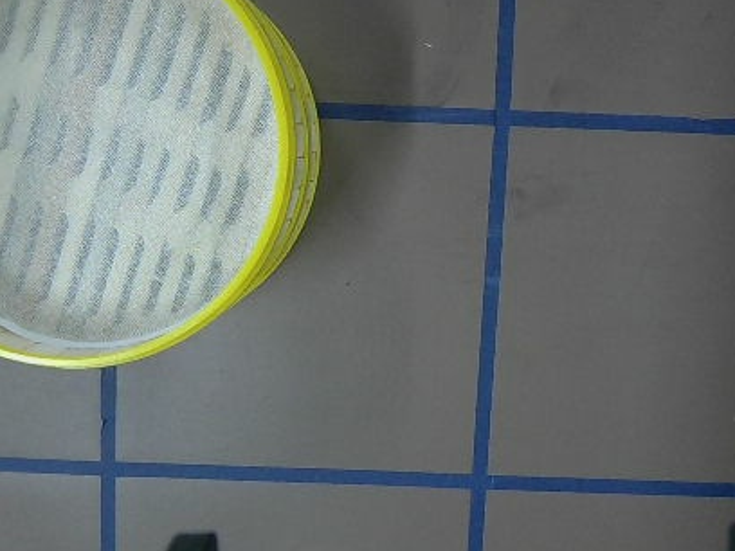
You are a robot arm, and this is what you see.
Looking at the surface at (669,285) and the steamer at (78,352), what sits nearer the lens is the steamer at (78,352).
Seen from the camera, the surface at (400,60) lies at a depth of 0.508 meters.
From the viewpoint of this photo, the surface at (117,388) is 0.554 meters away.
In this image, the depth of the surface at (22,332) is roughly 0.447 meters.
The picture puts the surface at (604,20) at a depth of 0.498 meters.
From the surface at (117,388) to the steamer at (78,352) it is 0.124 meters.
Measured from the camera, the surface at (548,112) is 0.510 meters away.
